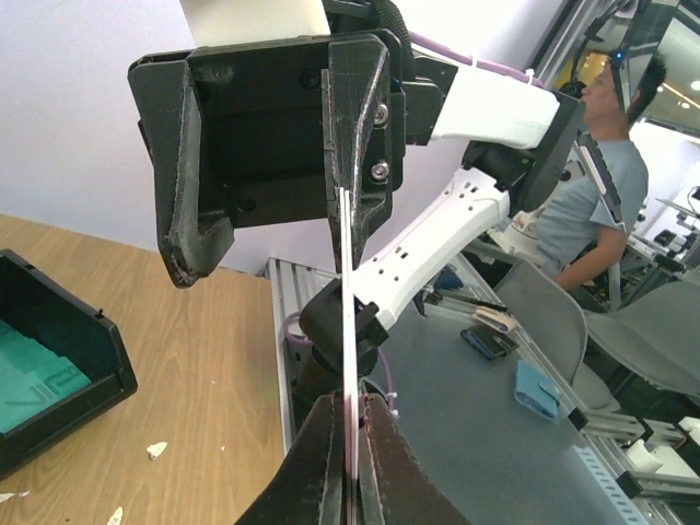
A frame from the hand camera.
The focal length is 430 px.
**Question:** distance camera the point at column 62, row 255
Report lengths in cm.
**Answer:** It's about 55.1 centimetres away.

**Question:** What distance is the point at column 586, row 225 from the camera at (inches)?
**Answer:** 54.0 inches from the camera.

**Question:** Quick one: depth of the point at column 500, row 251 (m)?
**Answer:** About 1.373 metres.

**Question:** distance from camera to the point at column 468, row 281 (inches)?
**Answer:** It's about 42.2 inches away.

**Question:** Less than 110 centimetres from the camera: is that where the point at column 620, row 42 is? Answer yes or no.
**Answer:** yes

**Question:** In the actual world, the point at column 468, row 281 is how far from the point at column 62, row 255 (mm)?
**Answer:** 851 millimetres

